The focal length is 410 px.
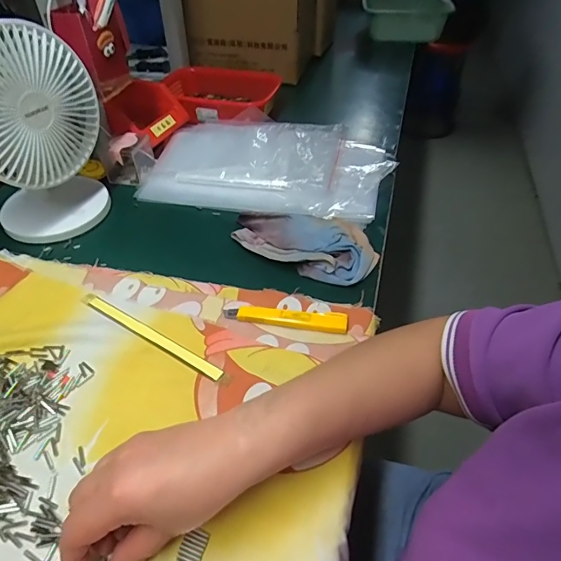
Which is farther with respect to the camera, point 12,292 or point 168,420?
point 12,292

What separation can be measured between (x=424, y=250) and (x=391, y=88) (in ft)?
3.688

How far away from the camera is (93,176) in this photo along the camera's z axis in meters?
0.620

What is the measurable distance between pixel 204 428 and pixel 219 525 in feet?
0.276

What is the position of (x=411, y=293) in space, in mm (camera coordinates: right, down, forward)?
(641, 62, 2024)

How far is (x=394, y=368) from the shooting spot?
0.317 m

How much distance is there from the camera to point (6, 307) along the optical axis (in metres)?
0.442

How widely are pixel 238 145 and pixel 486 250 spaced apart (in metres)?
1.588

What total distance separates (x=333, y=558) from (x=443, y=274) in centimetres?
184.4

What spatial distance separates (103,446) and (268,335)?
17.7 centimetres

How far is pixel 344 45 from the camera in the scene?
140.0 cm

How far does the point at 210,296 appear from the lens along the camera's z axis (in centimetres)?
45.9

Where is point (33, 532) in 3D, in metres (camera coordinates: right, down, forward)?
(-0.179, 0.183, 0.300)

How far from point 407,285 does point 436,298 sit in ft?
0.531

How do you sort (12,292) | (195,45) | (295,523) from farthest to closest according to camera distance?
(195,45) → (12,292) → (295,523)

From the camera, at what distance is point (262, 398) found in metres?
0.295

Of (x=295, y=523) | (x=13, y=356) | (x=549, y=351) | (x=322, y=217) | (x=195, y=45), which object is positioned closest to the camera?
(x=549, y=351)

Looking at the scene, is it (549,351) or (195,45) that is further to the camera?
(195,45)

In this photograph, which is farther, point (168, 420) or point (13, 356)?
point (13, 356)

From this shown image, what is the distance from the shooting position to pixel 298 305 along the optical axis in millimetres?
451

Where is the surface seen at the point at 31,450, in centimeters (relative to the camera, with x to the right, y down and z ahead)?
(-20.5, 14.0, 34.2)

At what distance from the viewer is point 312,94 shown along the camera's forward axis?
1015 millimetres

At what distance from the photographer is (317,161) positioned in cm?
60.5
